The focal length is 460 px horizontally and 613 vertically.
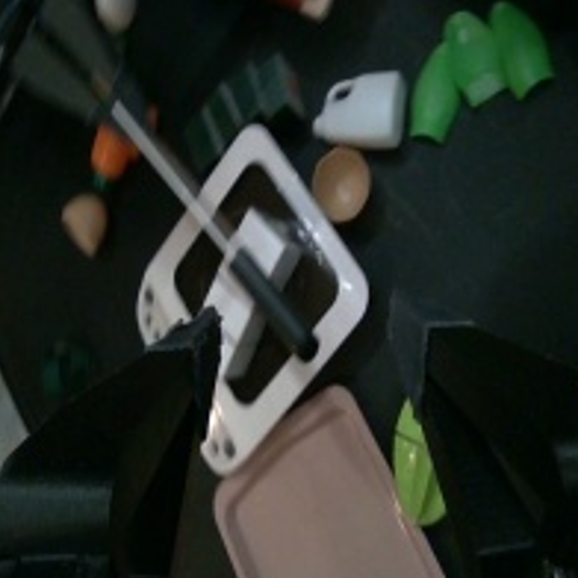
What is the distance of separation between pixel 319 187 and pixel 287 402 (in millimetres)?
127

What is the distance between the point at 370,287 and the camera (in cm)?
35.7

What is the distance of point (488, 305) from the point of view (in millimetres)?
320

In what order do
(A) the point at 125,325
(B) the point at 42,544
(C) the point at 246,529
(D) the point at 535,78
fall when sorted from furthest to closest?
(A) the point at 125,325 → (C) the point at 246,529 → (D) the point at 535,78 → (B) the point at 42,544

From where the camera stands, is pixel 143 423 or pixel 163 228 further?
pixel 163 228

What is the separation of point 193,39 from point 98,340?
0.249 meters

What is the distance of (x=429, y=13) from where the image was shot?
351mm

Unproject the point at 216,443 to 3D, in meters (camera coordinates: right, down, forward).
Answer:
(-0.060, 0.096, 0.385)

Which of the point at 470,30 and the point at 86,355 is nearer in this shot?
the point at 470,30

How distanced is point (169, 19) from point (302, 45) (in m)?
0.160

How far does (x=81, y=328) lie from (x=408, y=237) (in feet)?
1.142

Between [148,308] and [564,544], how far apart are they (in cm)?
39.4

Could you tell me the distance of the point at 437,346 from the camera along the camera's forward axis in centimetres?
11.5

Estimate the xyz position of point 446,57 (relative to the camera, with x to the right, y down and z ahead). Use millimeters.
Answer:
(115, -127, 336)

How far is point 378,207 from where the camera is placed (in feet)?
1.178

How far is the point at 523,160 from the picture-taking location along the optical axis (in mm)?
317

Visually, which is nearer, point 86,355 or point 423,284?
point 423,284

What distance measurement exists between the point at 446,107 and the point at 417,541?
231 mm

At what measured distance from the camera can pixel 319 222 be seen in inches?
14.07

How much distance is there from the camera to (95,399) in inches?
3.66

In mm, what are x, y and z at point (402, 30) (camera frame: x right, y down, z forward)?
(89, -152, 359)

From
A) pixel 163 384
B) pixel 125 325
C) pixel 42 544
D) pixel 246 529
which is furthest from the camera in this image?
pixel 125 325

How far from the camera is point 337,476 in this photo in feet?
1.160
